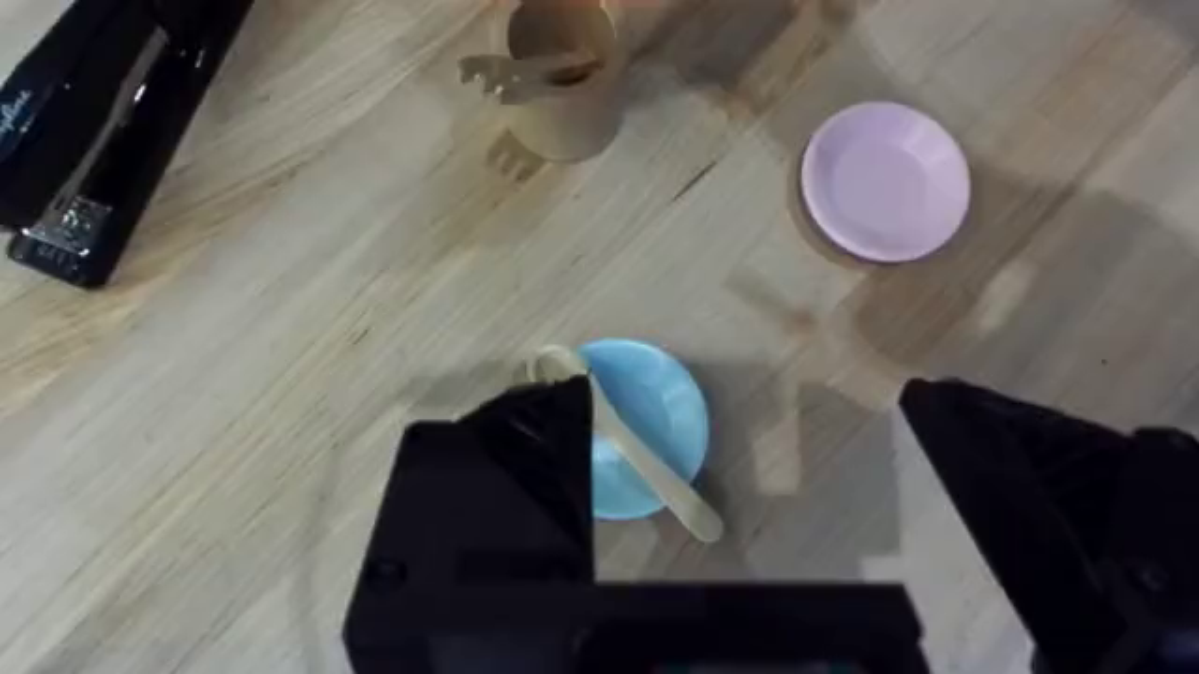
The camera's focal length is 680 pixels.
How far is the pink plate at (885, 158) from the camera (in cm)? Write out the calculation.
Real size ≈ 7.9 cm
Opposite edges: (802, 182), (969, 182)
Size in pixels = 969 - 802 = 167 px
Distance = focal length * real size / size in pixels = 680 * 7.9 / 167 = 32.2 cm
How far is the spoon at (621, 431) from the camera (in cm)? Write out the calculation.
Real size ≈ 10.7 cm
Opposite edges: (538, 352), (721, 526)
Size in pixels = sqrt((721 - 538)^2 + (526 - 352)^2) = 253 px
Distance = focal length * real size / size in pixels = 680 * 10.7 / 253 = 28.8 cm
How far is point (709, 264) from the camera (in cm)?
32.4
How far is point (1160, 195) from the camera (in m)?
0.34
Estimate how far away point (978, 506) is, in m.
0.17
